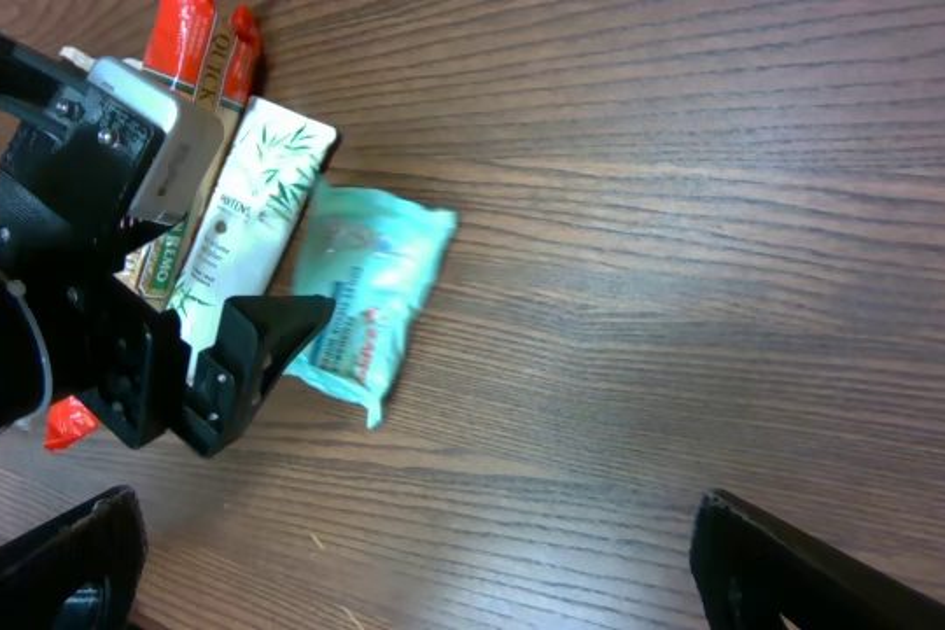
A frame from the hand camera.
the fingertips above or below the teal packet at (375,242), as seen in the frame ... Below
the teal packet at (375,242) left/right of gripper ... Left
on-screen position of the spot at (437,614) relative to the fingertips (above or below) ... Below
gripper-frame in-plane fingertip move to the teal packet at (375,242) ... 0.024 m left, 0.029 m down
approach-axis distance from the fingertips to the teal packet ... 0.244 m
